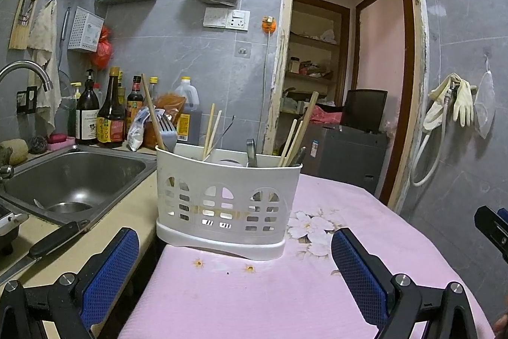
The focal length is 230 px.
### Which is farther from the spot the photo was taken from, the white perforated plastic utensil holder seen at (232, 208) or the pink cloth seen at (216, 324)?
The white perforated plastic utensil holder.

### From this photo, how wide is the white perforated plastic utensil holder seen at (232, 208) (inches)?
I'd say 6.9 in.

